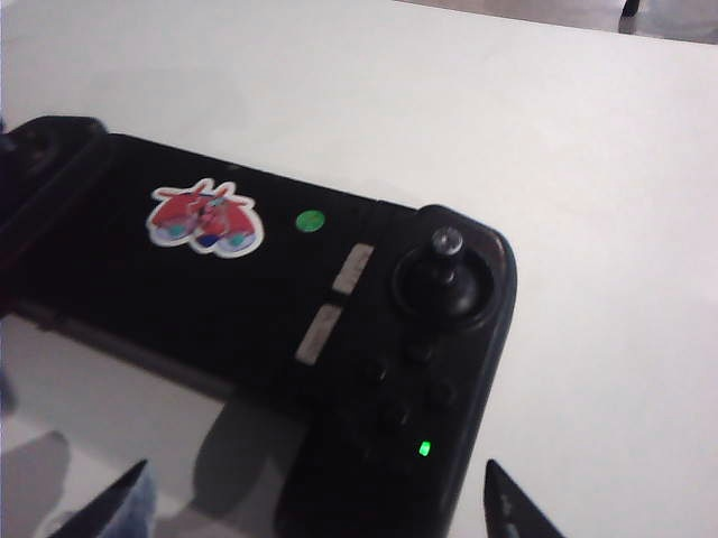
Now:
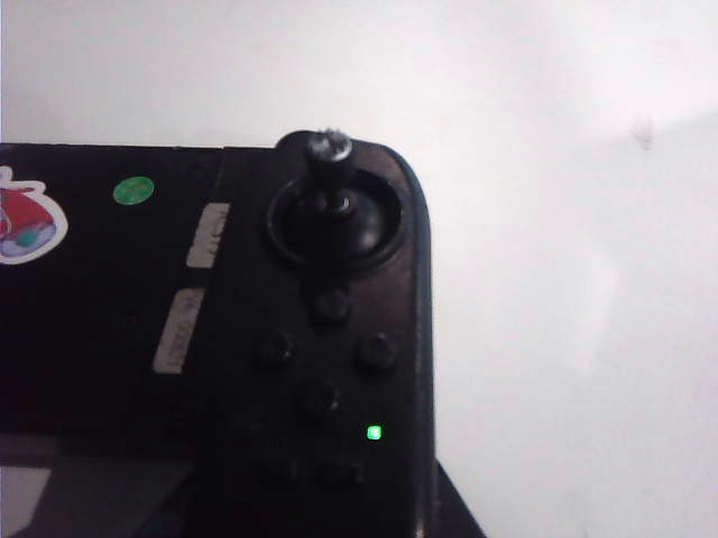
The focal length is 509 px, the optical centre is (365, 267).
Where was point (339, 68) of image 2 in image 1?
[568, 121]
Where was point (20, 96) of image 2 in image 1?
[314, 108]
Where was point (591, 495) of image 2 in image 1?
out of view
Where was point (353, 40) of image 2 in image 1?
[586, 98]
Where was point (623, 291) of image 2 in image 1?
out of view
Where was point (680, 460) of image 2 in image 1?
out of view
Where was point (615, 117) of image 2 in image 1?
out of view
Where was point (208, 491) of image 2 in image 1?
on the gripper
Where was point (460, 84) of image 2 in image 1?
[681, 152]
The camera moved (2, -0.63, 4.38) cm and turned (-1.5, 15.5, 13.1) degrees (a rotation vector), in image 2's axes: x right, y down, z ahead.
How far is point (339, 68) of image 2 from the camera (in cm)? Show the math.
Match in image 1: (568, 121)
Lens distortion: small
Corrected for the turn = (568, 121) rotated by (1.5, -15.5, -13.1) degrees = (386, 90)
Shift in x = 386 - 339 = 47 px
Pixels from centre = 386 - 365 = 21 px
Depth = (focal length * move right - pixels from centre * move ahead) / shift = (509 * 2 - 21 * 4.38) / 47 = (1018 - 91.98) / 47 = 926.02 / 47 = 19.7 cm
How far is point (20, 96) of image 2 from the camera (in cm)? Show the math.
Match in image 1: (314, 108)
Lens distortion: small
Corrected for the turn = (314, 108) rotated by (1.5, -15.5, -13.1) degrees = (127, 114)
Shift in x = 127 - 20 = 107 px
Pixels from centre = 127 - 365 = -238 px
Depth = (focal length * move right - pixels from centre * move ahead) / shift = (509 * 2 - (-238) * 4.38) / 107 = (1018 - (-1042.44)) / 107 = 2060.44 / 107 = 19.3 cm
